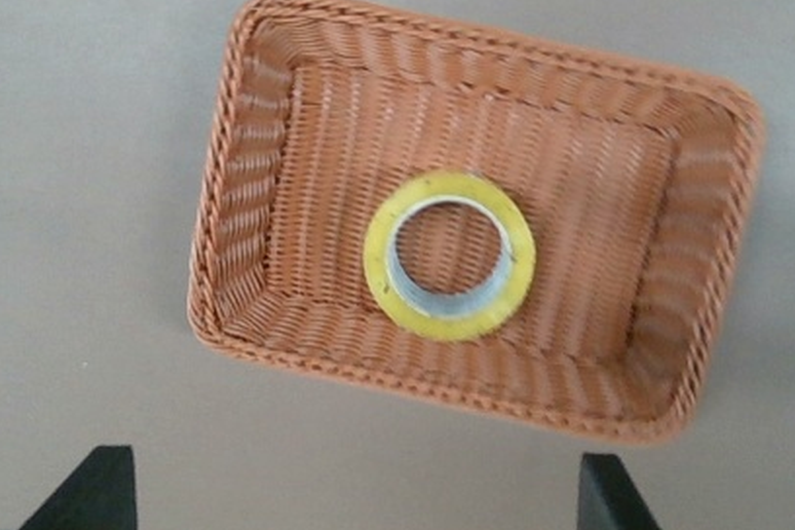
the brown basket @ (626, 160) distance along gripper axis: 37.5 cm
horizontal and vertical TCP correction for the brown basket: 16.5 cm to the right and 6.4 cm up
